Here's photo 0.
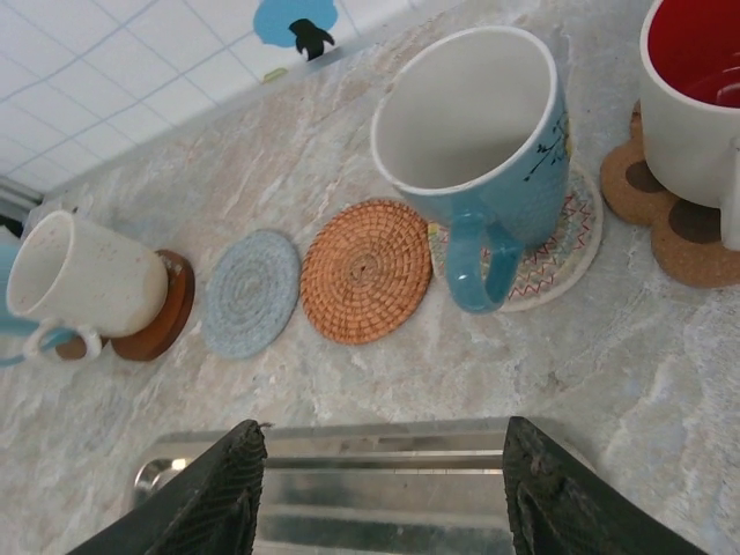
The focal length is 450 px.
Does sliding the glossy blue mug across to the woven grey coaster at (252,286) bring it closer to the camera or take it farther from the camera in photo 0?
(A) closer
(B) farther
(B) farther
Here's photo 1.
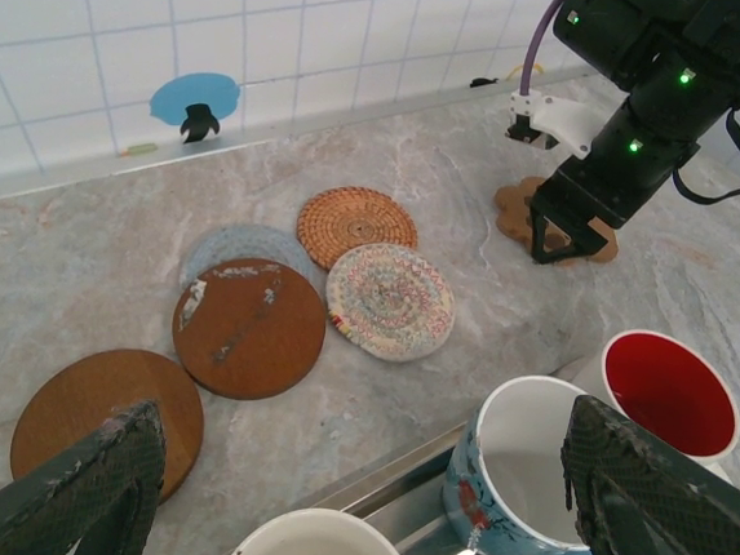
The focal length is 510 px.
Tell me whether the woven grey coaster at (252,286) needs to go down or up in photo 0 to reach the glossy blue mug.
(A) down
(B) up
(B) up
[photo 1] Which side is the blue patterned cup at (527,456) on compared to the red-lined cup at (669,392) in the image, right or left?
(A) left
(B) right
(A) left
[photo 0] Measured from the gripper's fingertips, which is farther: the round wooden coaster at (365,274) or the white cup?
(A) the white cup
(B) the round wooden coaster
(A) the white cup
